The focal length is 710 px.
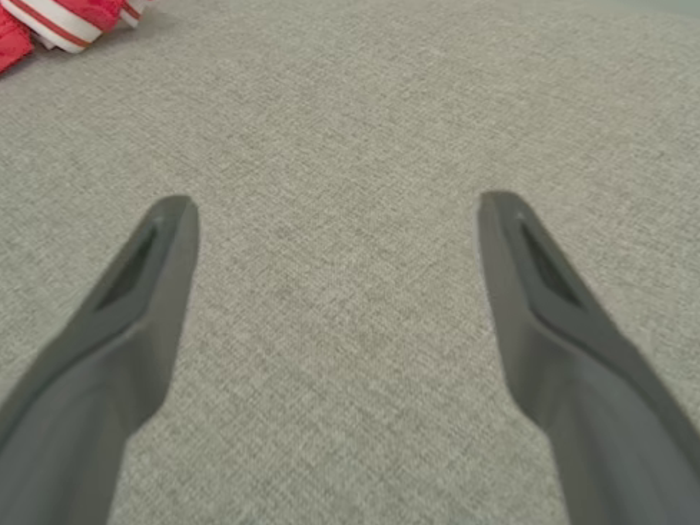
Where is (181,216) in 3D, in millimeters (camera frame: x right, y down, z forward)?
(-24, -6, 99)

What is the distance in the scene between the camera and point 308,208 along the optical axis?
23.3 centimetres

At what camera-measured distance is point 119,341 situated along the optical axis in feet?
0.26

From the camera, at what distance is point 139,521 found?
0.549ft

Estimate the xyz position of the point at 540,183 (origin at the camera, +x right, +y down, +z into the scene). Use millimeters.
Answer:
(63, -26, 235)

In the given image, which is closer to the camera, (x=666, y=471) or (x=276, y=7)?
(x=666, y=471)

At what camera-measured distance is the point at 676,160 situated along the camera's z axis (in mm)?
240

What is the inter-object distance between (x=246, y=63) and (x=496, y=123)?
0.376 feet

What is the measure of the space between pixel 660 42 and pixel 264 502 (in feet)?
0.87

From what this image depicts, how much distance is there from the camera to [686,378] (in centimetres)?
18.1

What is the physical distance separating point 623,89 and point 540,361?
0.22 meters

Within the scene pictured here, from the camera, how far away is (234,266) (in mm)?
216

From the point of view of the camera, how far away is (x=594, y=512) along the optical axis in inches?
2.98

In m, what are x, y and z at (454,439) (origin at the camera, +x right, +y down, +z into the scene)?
(0.024, 0.041, 0.174)

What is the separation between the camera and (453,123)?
0.26 metres

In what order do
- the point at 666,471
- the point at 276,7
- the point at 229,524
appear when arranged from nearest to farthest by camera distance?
the point at 666,471 → the point at 229,524 → the point at 276,7

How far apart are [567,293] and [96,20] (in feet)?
0.94

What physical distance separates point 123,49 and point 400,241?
7.35 inches

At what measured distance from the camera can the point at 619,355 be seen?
8.2 cm

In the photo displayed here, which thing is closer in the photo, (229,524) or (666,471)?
(666,471)

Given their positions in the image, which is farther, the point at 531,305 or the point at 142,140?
the point at 142,140

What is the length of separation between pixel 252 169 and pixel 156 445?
0.347ft

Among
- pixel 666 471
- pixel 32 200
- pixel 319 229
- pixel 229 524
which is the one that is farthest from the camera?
pixel 32 200
